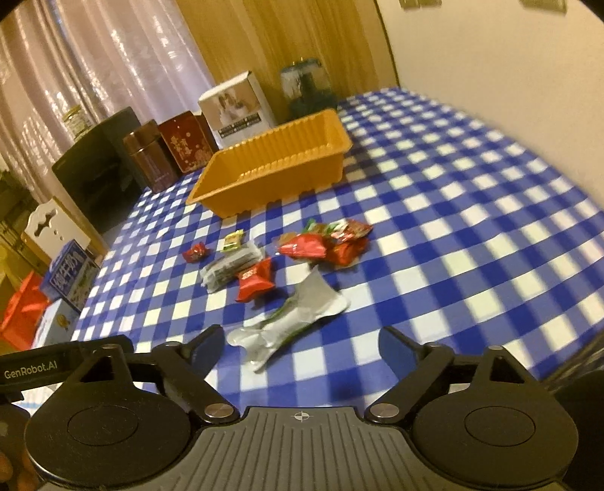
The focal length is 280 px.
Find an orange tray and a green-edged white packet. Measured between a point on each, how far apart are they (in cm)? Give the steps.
Orange tray: at (288, 148), depth ≈ 55.0 cm
Green-edged white packet: at (315, 300), depth ≈ 26.9 cm
Gap across the image ≈ 27.2 cm
Depth gap = 55.0 - 26.9 = 28.1 cm
Total distance = sqrt(gap across the image^2 + depth gap^2) = sqrt(27.2^2 + 28.1^2) = 39.1 cm
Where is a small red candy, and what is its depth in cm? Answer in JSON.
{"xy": [255, 282], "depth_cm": 29.8}
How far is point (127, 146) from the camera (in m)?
0.62
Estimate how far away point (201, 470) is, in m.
0.04
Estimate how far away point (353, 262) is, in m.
0.30
